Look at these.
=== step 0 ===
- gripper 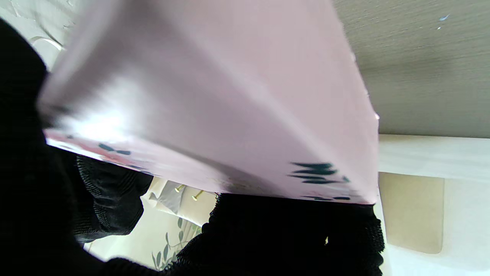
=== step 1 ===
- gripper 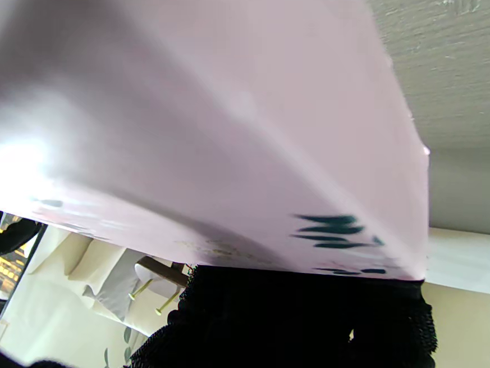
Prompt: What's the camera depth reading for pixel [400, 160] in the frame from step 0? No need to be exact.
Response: 13 inches.

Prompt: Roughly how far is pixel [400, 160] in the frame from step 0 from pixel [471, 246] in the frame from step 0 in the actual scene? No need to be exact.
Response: 5 inches.

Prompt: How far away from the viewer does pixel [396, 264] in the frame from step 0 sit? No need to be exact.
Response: 12 inches.

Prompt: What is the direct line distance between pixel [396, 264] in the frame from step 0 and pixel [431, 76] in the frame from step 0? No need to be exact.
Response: 11 inches.

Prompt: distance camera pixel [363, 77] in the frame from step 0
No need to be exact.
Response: 9 inches.

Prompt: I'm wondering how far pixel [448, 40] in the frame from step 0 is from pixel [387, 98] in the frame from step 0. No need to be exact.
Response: 5 inches.

